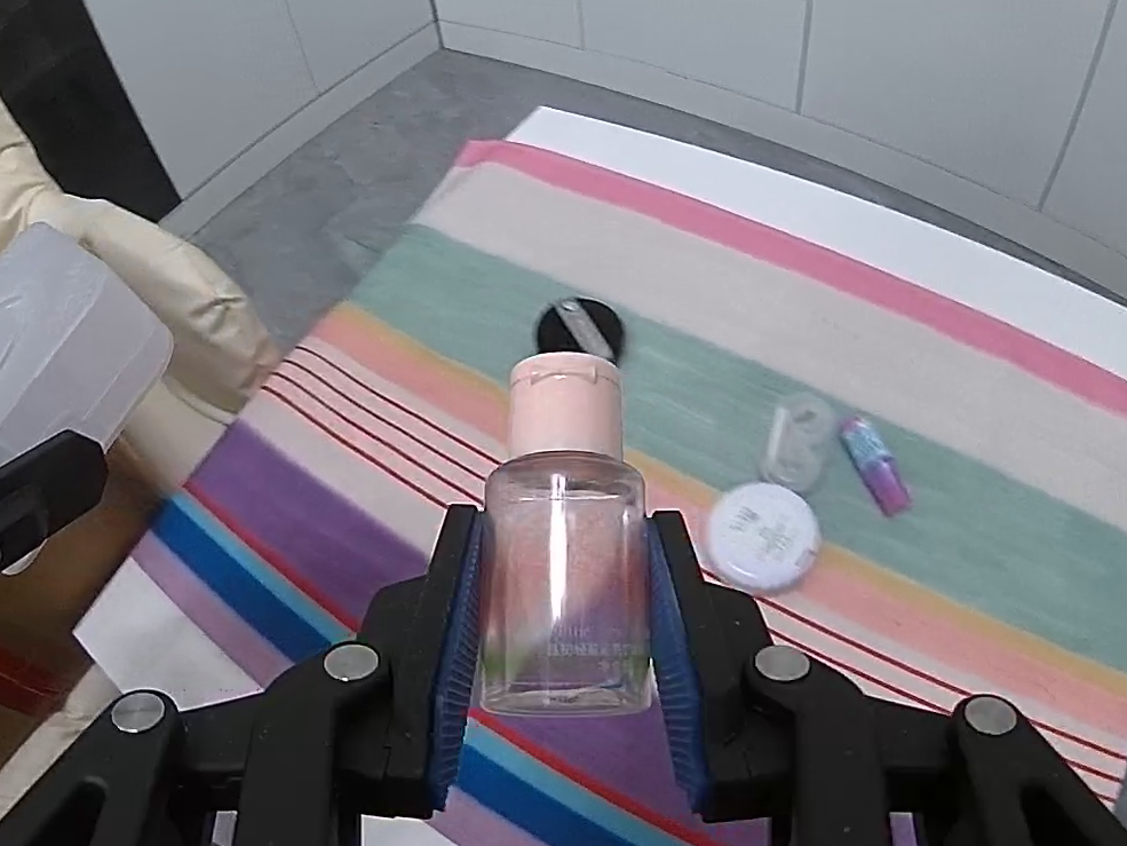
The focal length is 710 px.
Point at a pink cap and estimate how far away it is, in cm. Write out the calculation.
Position in the image: (561, 398)
Opposite edges: (509, 404), (620, 406)
Size in pixels = √((620 - 509)² + (406 - 404)²) = 111 px
Physical size ≈ 1.9 cm
Depth = focal length × physical size / size in pixels = 710 × 1.9 / 111 = 12.2 cm
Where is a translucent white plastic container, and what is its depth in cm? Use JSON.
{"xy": [46, 347], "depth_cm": 13.1}
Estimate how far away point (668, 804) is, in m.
0.263
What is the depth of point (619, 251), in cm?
47.1
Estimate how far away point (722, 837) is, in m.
0.250
